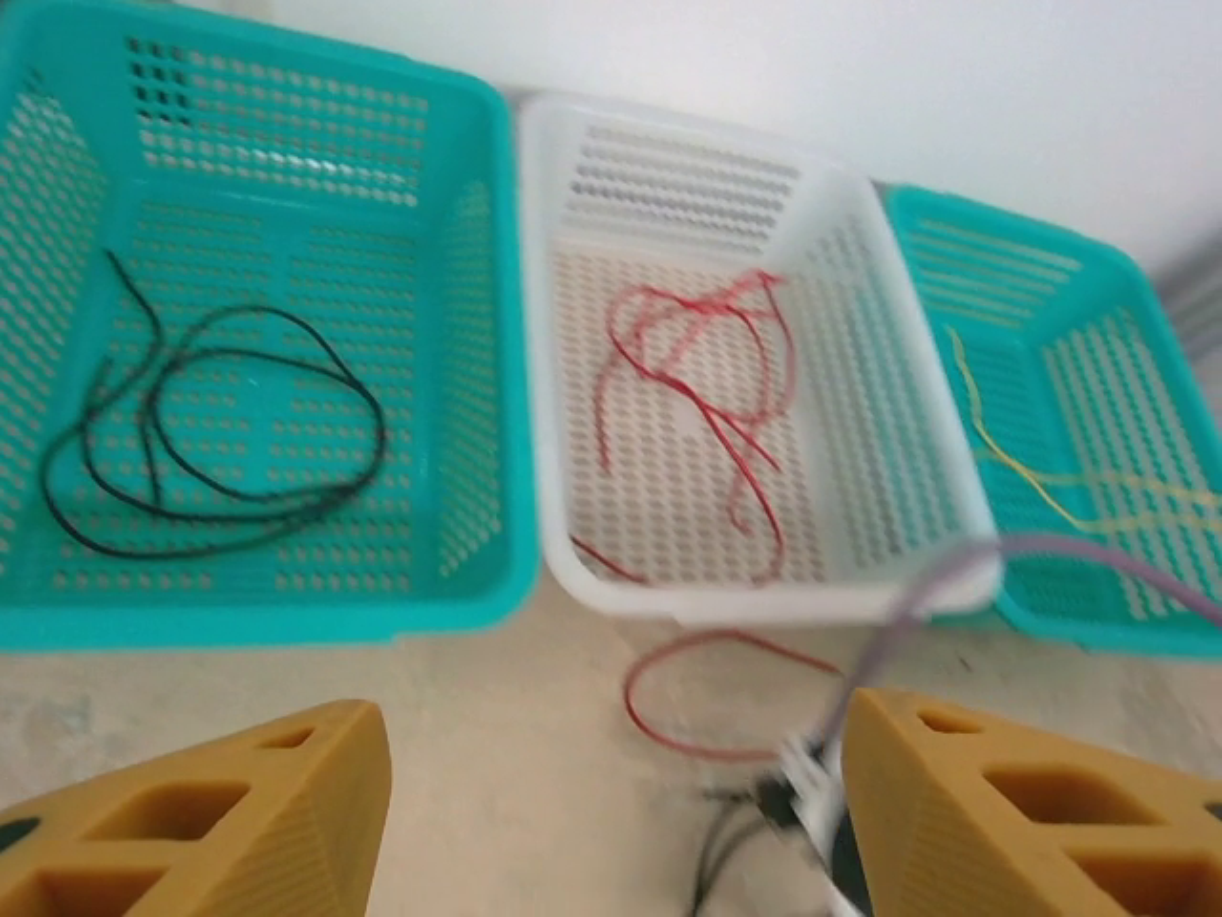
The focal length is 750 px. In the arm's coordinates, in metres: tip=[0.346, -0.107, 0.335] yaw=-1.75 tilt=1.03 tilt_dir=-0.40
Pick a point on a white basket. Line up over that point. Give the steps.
White basket: pixel (554, 478)
Going straight down, the gripper lands at: (385, 844)
Gap right in the picture: about 0.047 m
Gap up in the picture: about 0.152 m
Picture right, in the arm's axes = (cos(yaw), sin(yaw)) = (cos(-1.75), sin(-1.75)) = (-0.178, -0.984)
Picture up, in the arm's axes = (-sin(yaw), cos(yaw)) = (0.984, -0.178)
Move = gap right * picture right + gap up * picture up = 0.047 * (-0.178, -0.984) + 0.152 * (0.984, -0.178) = (0.141, -0.073) m
Target = tip + move = (0.346, -0.107) + (0.141, -0.073) = (0.487, -0.180) m
Distance to move = sqrt(0.141^2 + (-0.073)^2) = 0.159 m
Lined up already (within 0.02 m)? 0.159 >= 0.02, so no
